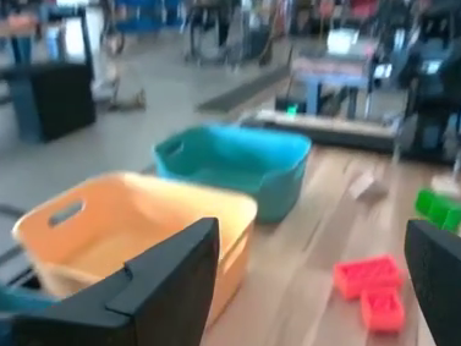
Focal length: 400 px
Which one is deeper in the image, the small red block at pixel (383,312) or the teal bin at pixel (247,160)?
The teal bin
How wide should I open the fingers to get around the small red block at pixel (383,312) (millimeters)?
38 mm
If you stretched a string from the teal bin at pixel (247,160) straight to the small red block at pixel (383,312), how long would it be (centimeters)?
35.2 cm
